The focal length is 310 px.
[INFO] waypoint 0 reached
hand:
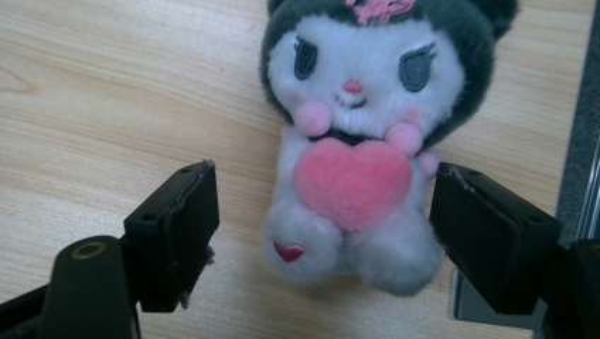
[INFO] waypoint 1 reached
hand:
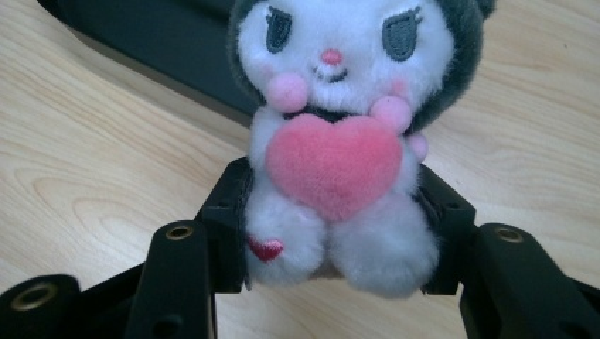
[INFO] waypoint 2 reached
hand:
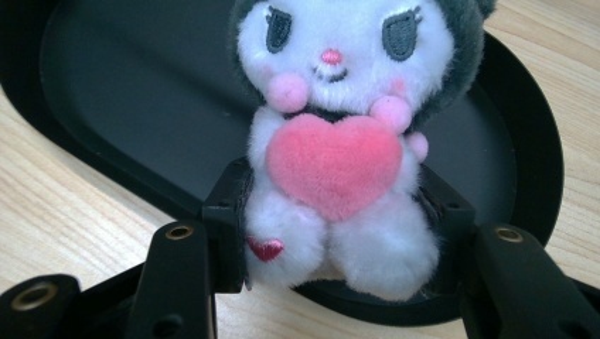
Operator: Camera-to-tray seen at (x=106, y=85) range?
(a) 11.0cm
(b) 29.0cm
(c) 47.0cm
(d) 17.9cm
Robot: d
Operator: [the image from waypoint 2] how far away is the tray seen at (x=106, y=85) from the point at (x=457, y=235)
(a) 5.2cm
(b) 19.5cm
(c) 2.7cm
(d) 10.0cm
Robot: b
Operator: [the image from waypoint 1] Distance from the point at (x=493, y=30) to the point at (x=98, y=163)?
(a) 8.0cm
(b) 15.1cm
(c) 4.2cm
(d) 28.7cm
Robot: d
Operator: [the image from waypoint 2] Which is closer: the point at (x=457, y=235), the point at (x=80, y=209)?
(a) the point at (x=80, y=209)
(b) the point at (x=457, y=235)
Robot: b
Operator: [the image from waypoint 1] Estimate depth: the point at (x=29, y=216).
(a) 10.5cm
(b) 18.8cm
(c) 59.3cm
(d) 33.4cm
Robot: b
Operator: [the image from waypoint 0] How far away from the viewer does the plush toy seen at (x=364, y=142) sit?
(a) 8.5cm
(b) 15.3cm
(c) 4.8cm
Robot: a
